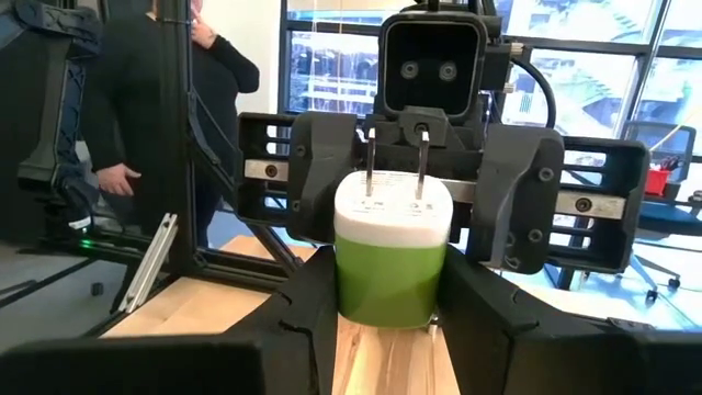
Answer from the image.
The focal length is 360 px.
Please estimate the real-world length of the green plug at <389, 254>, taking its longest visible dimension.
(A) 2.1 cm (B) 4.2 cm
Answer:
B
What's the depth to the green plug at <389, 254>?
(A) 4.5 cm (B) 16.9 cm (C) 8.7 cm (D) 2.3 cm
Answer:
C
Judging by the image, how wide do you think the green plug at <389, 254> is?
Answer:
2.8 cm
